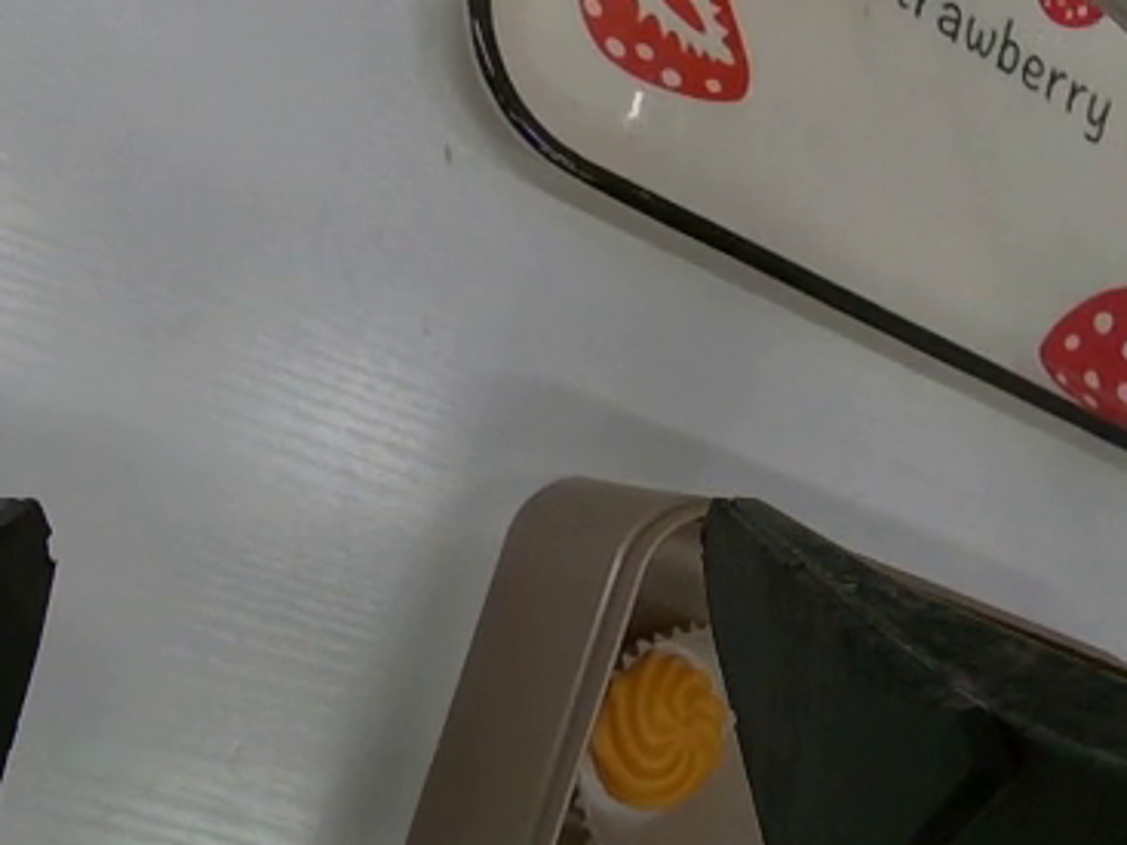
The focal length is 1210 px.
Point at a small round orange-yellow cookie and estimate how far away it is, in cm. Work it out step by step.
Position in the image: (661, 742)
Opposite edges: (626, 804), (693, 669)
Size in the image = √((693 − 626)² + (804 − 669)²) = 151 px
Actual size ≈ 4.0 cm
Depth = focal length × actual size / size in the image = 1210 × 4.0 / 151 = 32.1 cm
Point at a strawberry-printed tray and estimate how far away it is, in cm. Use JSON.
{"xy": [723, 29], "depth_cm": 33.2}
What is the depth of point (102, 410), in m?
0.272
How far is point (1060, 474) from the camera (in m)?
0.387
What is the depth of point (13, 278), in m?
0.264
